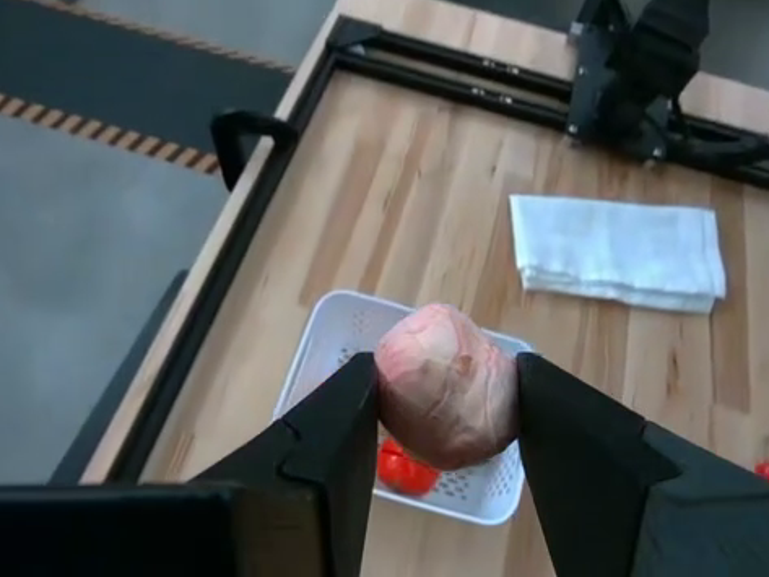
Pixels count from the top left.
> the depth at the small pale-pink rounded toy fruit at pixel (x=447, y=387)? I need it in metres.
Around 0.093 metres.
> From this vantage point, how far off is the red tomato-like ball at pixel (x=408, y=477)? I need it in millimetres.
Around 419 millimetres.
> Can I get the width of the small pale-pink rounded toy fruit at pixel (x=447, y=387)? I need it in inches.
Around 1.2 inches.
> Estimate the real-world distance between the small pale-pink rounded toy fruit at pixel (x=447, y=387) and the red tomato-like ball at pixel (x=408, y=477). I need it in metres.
Around 0.352 metres.
